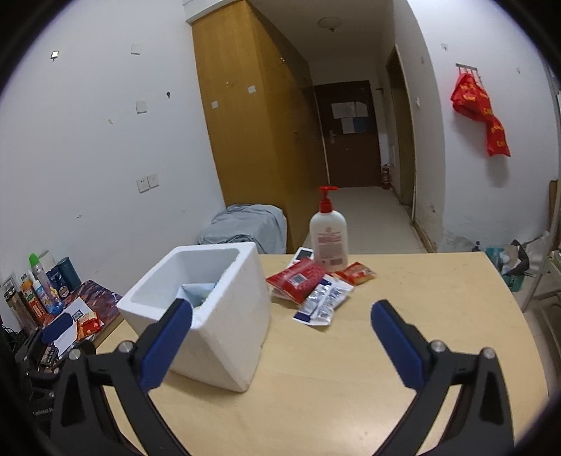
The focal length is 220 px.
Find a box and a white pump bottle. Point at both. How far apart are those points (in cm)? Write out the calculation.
Box: pixel (210, 315), depth ≈ 20.6 cm
White pump bottle: pixel (328, 238), depth ≈ 45.3 cm
Difference across the image ≈ 19.2 cm
Depth difference = 45.3 - 20.6 = 24.7 cm
Total distance = √(difference across the image² + depth difference²) = √(19.2² + 24.7²) = 31.3 cm
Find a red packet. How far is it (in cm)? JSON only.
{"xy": [298, 279], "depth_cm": 41.6}
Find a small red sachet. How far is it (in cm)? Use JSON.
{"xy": [355, 272], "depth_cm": 43.1}
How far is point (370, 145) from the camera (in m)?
3.426
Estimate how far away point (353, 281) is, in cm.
41.6
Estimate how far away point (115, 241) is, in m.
0.938
